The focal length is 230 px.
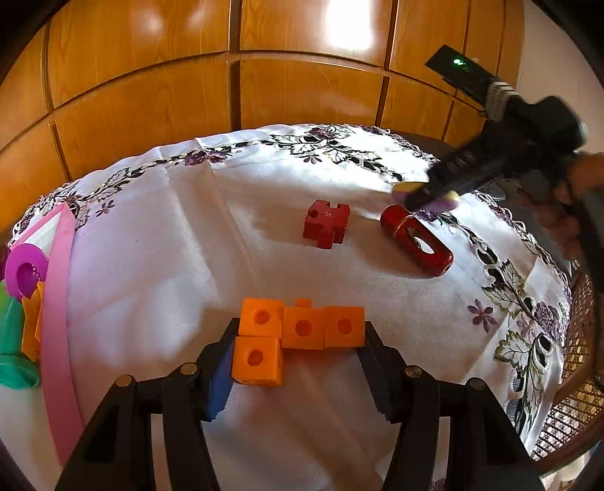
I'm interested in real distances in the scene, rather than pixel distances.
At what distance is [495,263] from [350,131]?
362mm

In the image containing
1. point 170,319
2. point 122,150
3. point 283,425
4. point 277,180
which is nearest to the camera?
point 283,425

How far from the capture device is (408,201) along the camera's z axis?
195 mm

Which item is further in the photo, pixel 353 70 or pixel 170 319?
pixel 353 70

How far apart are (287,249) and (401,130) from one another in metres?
0.664

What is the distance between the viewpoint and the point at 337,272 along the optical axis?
6.15 inches

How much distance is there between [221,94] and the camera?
1.123 feet

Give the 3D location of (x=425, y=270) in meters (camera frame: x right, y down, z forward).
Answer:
(0.097, 0.005, 0.162)

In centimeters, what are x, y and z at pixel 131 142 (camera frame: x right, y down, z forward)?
(-32.6, -23.4, 31.5)

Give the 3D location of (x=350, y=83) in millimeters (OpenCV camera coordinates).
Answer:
(120, -433, 423)

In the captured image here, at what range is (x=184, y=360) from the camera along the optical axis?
102 mm

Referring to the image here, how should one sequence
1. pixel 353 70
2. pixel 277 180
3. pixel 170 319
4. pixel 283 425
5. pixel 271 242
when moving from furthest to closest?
pixel 353 70, pixel 277 180, pixel 271 242, pixel 170 319, pixel 283 425

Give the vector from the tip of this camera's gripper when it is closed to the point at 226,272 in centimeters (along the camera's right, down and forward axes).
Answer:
(-4.8, -3.0, 1.5)

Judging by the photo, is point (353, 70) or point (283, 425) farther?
point (353, 70)

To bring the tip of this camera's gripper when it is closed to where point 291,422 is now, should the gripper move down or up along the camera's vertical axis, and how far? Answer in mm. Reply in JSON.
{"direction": "down", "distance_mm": 37}

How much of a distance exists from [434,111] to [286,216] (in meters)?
0.777

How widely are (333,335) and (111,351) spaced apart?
127 millimetres

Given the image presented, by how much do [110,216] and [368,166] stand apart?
0.325 m

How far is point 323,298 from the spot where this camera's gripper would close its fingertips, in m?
0.022

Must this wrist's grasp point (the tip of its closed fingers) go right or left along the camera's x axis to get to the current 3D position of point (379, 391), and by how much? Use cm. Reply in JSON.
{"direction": "right", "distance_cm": 2.9}

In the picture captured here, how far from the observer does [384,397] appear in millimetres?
67

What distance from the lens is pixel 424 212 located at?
22.4 cm

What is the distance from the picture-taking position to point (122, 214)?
0.591 ft

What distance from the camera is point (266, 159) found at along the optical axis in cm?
27.4

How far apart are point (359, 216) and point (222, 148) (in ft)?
0.760

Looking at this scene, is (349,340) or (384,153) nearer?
(349,340)

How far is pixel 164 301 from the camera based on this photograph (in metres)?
0.124
